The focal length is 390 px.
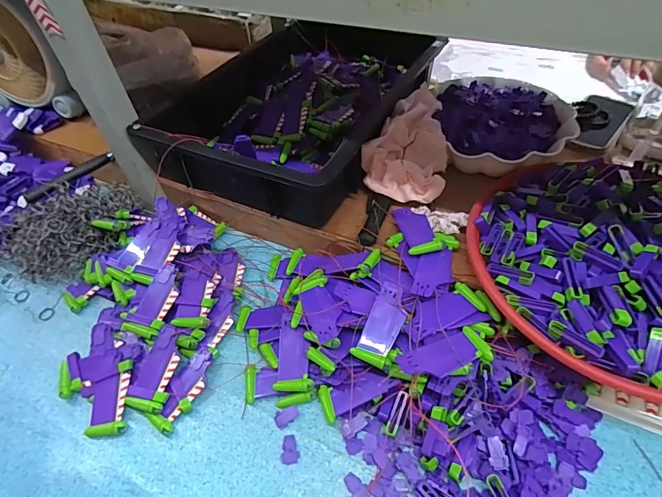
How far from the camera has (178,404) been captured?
417 mm

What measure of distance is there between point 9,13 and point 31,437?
649 mm

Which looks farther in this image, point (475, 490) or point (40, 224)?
point (40, 224)

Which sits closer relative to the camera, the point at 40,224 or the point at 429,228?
the point at 429,228

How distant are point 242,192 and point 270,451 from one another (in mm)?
321

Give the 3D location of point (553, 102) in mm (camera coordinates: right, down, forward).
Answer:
(331, -217, 577)

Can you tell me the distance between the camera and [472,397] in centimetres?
38.1

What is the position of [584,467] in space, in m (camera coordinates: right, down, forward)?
(0.235, 0.203, 0.359)

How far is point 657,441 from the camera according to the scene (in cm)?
37.4

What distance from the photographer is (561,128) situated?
55.3cm

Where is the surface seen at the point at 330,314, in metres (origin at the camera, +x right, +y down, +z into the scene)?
(0.000, 0.073, 0.430)

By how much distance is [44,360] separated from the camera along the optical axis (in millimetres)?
477

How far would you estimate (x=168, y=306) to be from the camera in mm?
469

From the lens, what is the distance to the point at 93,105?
1.628ft

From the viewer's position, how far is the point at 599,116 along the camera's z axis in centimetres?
60.7

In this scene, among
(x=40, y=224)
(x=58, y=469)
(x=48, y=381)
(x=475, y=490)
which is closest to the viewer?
(x=475, y=490)

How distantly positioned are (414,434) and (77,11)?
573mm

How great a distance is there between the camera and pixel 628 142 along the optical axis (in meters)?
0.54

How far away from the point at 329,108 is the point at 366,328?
372mm

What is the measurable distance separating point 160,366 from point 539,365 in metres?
0.40

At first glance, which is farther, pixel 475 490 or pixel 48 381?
pixel 48 381

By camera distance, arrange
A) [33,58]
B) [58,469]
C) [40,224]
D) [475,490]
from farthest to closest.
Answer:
[33,58] > [40,224] > [58,469] > [475,490]

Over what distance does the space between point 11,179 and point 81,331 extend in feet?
1.23
